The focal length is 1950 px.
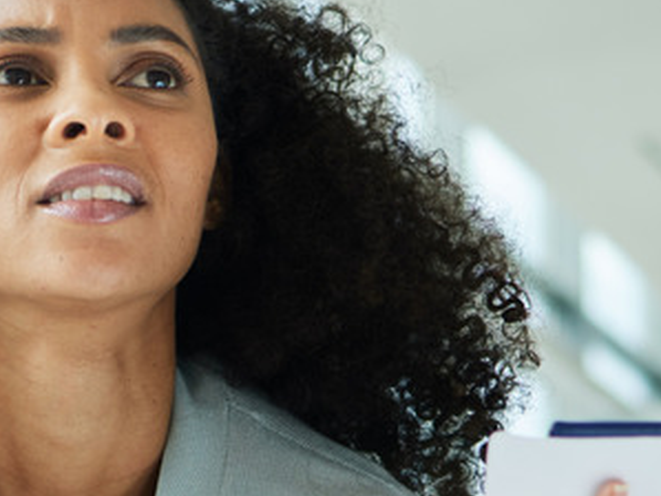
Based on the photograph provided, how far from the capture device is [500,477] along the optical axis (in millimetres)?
1431

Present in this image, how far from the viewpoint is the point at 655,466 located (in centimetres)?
145

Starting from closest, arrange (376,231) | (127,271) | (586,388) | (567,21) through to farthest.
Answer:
(127,271) → (376,231) → (567,21) → (586,388)

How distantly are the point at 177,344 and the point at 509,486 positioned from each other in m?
0.79

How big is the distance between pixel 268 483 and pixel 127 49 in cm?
45

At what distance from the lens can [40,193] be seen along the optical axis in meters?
1.80

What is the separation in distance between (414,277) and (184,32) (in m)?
0.39

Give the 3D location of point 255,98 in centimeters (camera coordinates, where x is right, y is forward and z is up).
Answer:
(-9, 222, 17)

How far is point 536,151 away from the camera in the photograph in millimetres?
7529

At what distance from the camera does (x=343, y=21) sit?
2375 millimetres

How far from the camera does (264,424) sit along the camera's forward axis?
204 cm

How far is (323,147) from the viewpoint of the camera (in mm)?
2210

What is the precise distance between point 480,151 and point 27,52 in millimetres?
6311

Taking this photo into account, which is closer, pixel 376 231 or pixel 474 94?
pixel 376 231

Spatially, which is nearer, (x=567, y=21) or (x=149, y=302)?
(x=149, y=302)

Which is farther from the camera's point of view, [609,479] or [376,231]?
[376,231]

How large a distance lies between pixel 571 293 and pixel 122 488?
26.9 ft

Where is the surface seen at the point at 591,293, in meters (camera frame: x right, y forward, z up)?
(1.38, 10.32, -0.24)

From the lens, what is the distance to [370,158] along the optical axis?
2.25 m

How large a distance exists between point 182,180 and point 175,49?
151mm

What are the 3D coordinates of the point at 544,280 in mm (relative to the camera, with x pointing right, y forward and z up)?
(1044, 9482, -156)

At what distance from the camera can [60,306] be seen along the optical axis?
6.07 ft

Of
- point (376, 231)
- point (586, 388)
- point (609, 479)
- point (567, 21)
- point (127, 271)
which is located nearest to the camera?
point (609, 479)
